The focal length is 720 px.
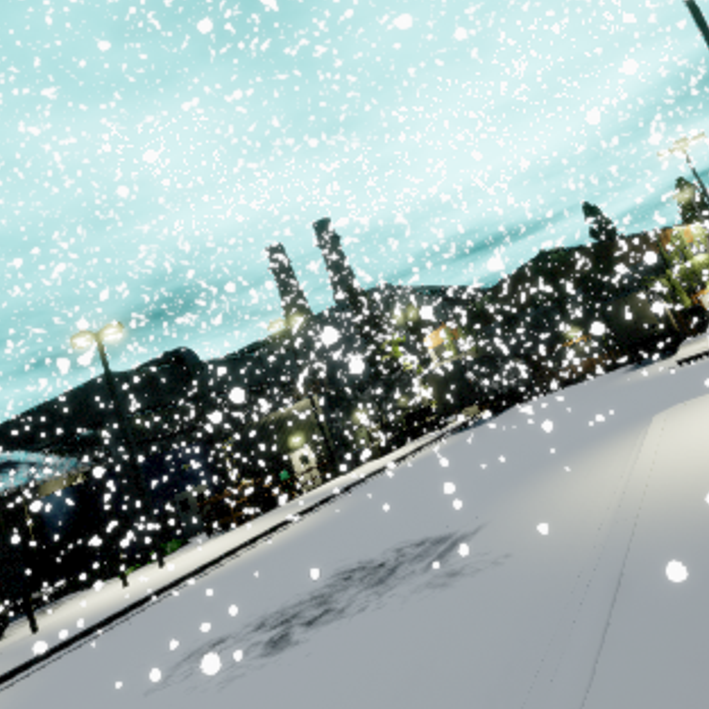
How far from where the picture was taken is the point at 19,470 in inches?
1572

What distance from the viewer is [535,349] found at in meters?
59.7

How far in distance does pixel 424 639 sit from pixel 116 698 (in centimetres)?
623

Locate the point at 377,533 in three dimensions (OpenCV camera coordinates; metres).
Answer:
(0.60, 4.40, 19.67)

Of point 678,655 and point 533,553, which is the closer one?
point 678,655

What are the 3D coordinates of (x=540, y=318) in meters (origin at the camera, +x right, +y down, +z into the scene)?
(15.22, -3.36, 59.41)

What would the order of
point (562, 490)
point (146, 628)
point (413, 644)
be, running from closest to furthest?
point (413, 644) → point (562, 490) → point (146, 628)

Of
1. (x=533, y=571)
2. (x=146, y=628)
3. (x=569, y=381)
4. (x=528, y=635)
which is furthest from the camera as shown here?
(x=569, y=381)

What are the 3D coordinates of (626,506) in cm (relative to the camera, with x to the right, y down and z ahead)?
(393, 208, 1092)

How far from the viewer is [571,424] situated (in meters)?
27.0

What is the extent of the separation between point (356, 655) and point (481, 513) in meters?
7.13

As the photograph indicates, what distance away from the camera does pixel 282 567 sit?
20294 mm

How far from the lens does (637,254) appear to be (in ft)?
180

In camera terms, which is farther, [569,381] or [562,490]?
[569,381]

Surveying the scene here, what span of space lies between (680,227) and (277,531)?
133ft

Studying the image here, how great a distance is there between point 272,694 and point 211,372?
4154cm

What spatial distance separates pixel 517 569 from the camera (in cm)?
1114

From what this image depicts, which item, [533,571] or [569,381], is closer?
[533,571]

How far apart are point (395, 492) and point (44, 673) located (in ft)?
42.0

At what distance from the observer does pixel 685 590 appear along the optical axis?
713 cm

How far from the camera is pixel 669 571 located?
4471 millimetres

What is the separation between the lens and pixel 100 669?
16.2 m

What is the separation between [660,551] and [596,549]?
186 centimetres
